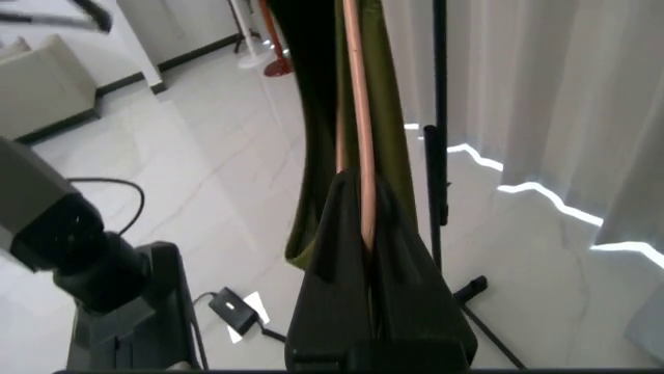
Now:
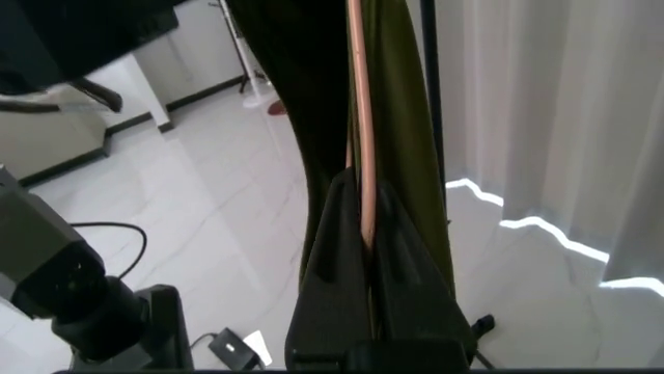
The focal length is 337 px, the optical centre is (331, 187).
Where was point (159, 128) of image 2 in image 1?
[151, 89]
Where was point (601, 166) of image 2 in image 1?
[604, 131]
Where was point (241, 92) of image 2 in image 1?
[236, 52]
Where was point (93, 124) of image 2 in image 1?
[82, 82]
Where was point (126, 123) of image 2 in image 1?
[116, 83]
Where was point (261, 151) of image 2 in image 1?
[258, 113]
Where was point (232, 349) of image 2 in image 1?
[232, 307]
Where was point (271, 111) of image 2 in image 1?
[267, 72]
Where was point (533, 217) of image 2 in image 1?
[532, 183]
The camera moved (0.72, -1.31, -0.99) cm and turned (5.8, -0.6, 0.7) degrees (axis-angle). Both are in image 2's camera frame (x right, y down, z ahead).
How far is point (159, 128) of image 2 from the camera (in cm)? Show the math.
Match in image 1: (151, 89)
Lens distortion: small
Corrected for the turn = (151, 89) rotated by (-5.8, 0.6, -0.7) degrees = (159, 128)
Shift in x = 159 − 159 = 0 px, too small to triangulate
Depth ≈ 373.6 cm
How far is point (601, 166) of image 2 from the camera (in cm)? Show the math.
Match in image 1: (604, 131)
Lens distortion: small
Corrected for the turn = (604, 131) rotated by (-5.8, 0.6, -0.7) degrees = (606, 162)
Shift in x = 606 − 601 = 5 px, too small to triangulate
Depth ≈ 104.5 cm
